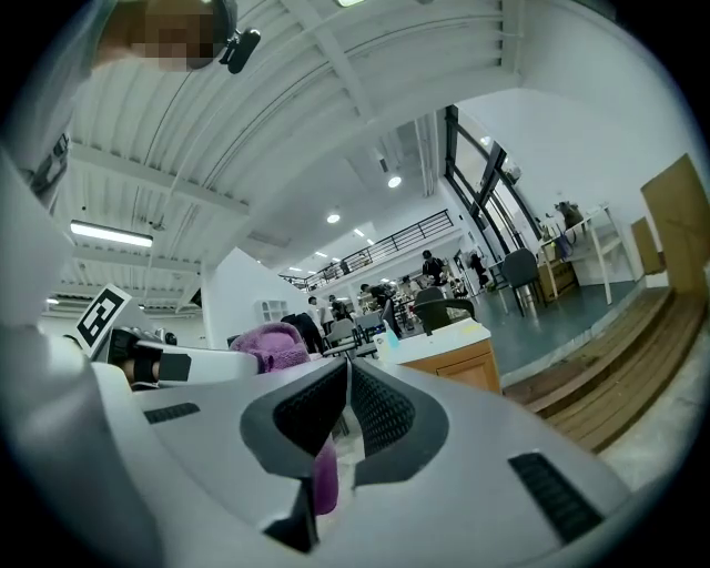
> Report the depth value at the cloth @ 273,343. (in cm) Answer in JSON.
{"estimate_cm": 14.9}
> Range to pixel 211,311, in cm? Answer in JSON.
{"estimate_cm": 246.4}
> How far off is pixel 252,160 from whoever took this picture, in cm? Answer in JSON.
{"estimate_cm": 142.8}
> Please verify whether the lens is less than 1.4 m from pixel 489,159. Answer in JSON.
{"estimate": false}
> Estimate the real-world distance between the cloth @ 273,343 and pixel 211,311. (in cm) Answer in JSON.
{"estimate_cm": 340.4}
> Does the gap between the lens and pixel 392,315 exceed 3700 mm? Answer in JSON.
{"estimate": false}
